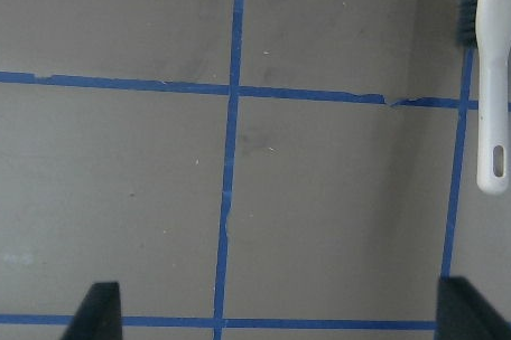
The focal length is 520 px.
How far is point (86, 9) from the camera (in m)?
0.49
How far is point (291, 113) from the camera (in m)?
0.52
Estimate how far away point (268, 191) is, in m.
0.52
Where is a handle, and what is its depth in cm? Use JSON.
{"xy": [493, 150], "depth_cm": 46.0}
